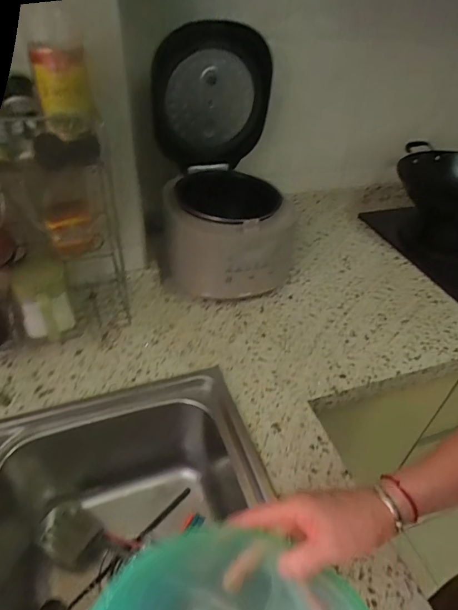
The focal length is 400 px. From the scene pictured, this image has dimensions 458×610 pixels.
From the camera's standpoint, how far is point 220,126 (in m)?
0.816

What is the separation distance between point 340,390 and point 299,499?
319 mm

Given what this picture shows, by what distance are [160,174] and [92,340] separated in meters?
0.377

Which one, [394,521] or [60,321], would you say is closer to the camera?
[394,521]

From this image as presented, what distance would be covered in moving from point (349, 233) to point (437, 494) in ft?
2.504

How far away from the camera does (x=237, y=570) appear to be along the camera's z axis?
0.362 m

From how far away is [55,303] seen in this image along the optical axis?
0.588 metres

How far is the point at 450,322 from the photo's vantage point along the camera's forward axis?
77.8 centimetres

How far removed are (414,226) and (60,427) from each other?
89.3 centimetres

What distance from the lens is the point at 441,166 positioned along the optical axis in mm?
1026

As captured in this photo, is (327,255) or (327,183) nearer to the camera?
(327,255)

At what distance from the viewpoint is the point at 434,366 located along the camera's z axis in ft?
2.259

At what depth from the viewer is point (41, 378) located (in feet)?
2.031

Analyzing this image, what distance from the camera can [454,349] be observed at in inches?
28.41

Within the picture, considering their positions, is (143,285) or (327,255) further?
(327,255)

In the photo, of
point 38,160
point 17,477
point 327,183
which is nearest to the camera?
point 38,160

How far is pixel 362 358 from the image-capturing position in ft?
2.264

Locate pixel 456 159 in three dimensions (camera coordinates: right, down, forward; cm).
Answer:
(58.1, -37.2, 102.5)

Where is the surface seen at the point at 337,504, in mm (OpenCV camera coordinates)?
(93, 170, 342)

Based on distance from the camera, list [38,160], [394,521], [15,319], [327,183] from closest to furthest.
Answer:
[394,521] → [38,160] → [15,319] → [327,183]

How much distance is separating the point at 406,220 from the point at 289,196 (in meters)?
0.317

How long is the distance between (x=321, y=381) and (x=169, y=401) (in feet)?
0.797

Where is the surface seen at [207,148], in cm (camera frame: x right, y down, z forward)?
(-4.6, -33.1, 84.7)
